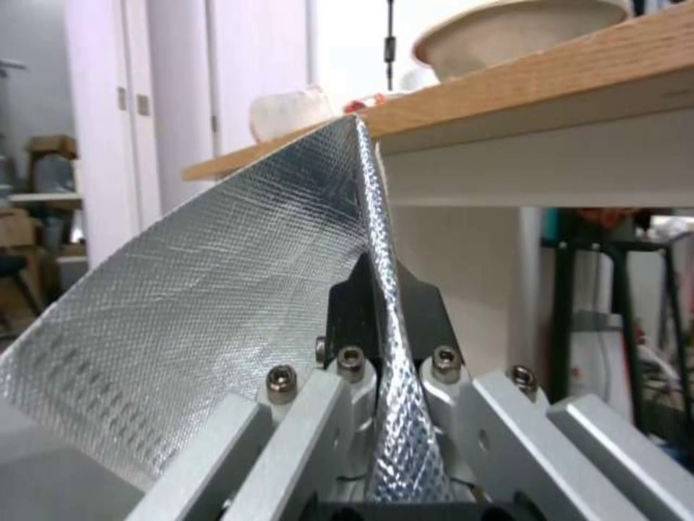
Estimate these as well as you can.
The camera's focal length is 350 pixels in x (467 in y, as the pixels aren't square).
**Question:** Is the spot at pixel (371, 166) or is the spot at pixel (581, 121) the farther one from the camera?
**Answer:** The spot at pixel (581, 121)

**Question:** Is the spot at pixel (552, 237) or is the spot at pixel (305, 278) the farther one from the camera?
**Answer:** The spot at pixel (552, 237)

**Question:** Is the spot at pixel (600, 364) or is the spot at pixel (521, 53) the farther one from the camera?
**Answer:** The spot at pixel (600, 364)

**Question:** distance camera the spot at pixel (543, 119)
**Answer:** 21.8 cm

